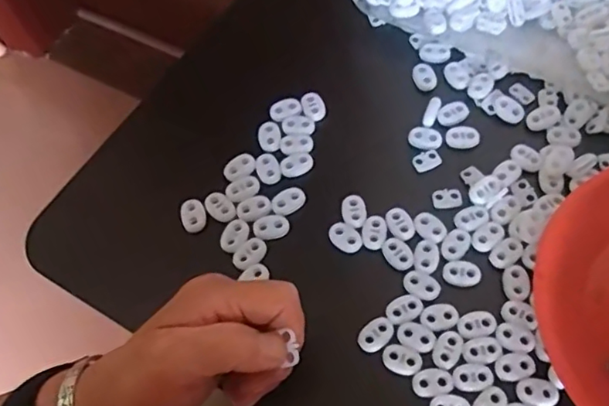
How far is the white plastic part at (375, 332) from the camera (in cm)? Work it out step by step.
Edges: (360, 348), (391, 322)
True size ≈ 2.3 cm
Size in the image = √((391 - 360)² + (348 - 322)²) = 40 px
Focal length ≈ 570 px
Distance from the camera = focal length · true size / size in the image = 570 · 2.3 / 40 = 32.8 cm
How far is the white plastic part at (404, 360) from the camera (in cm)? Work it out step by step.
Edges: (382, 360), (422, 360)
True size ≈ 2.3 cm
Size in the image = 422 - 382 = 40 px
Distance from the camera = focal length · true size / size in the image = 570 · 2.3 / 40 = 32.8 cm
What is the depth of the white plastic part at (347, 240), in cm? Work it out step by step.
Edges: (330, 227), (361, 248)
True size ≈ 2.3 cm
Size in the image = √((361 - 330)² + (248 - 227)²) = 37 px
Distance from the camera = focal length · true size / size in the image = 570 · 2.3 / 37 = 35.4 cm
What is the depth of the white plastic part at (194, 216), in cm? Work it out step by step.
Edges: (193, 198), (193, 233)
True size ≈ 2.2 cm
Size in the image = 233 - 198 = 35 px
Distance from the camera = focal length · true size / size in the image = 570 · 2.2 / 35 = 35.8 cm
